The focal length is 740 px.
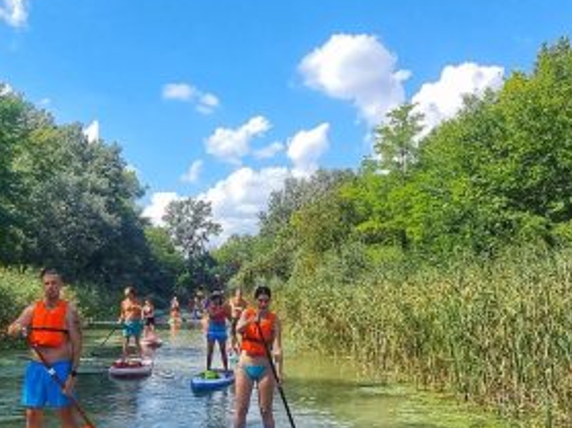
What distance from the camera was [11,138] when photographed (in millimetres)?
32284

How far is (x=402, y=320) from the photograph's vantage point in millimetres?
16311

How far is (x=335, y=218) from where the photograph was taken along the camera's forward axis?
3969 cm

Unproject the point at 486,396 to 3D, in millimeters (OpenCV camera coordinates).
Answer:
(3196, 2963, 12141)

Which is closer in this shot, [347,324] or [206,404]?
[206,404]

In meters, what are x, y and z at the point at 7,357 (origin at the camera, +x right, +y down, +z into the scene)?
(-8.20, 4.20, 20.81)

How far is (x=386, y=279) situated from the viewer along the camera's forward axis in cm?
1957

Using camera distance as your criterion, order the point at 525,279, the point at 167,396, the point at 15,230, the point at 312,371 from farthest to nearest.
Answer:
the point at 15,230 → the point at 312,371 → the point at 167,396 → the point at 525,279

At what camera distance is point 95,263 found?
148 feet

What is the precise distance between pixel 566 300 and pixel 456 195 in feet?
48.5

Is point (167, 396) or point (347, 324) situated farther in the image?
point (347, 324)

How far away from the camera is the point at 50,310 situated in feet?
23.9

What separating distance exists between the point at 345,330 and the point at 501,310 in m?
10.5

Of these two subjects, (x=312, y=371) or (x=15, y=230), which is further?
(x=15, y=230)

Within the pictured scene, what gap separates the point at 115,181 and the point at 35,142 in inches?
305

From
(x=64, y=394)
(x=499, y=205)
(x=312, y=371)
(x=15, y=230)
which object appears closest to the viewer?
(x=64, y=394)

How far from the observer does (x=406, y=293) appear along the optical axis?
16.7 metres

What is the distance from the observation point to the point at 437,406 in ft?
42.1

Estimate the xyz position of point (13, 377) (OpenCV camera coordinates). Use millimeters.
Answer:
(-6234, 3730, 16174)

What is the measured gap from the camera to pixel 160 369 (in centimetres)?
1924

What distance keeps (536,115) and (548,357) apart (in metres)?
14.1

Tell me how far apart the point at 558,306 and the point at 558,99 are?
556 inches

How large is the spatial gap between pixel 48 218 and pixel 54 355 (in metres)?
33.7
